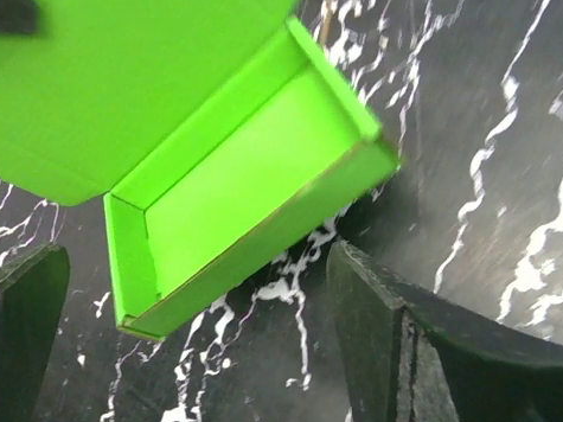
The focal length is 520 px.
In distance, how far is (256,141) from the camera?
0.23 metres

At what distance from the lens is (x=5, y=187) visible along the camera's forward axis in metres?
0.36

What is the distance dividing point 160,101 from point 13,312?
0.14 meters

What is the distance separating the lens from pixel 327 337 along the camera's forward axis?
0.25 m

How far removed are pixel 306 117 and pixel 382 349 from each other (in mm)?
132

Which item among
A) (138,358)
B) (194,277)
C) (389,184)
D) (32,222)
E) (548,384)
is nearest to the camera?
(548,384)

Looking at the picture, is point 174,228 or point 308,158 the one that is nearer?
point 308,158

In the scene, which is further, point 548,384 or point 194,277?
point 194,277

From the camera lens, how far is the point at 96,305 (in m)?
0.30

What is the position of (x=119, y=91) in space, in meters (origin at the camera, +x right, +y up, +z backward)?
(-0.069, 0.050, -0.208)

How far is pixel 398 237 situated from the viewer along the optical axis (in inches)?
9.61

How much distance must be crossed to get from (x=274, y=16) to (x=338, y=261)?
118mm

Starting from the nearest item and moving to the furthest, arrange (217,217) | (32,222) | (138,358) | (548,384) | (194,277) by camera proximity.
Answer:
(548,384) < (194,277) < (217,217) < (138,358) < (32,222)

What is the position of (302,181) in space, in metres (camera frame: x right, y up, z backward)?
(0.008, 0.012, -0.207)

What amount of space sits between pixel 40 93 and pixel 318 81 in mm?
115

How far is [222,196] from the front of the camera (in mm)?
234

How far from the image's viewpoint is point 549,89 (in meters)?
0.23

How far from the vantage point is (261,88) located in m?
0.23

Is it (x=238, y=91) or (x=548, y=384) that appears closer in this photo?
(x=548, y=384)

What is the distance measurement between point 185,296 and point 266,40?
112mm

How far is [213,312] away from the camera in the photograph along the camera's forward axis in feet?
0.89

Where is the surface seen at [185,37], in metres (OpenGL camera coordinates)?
(-0.039, 0.070, -0.202)

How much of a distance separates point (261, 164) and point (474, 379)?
0.545ft
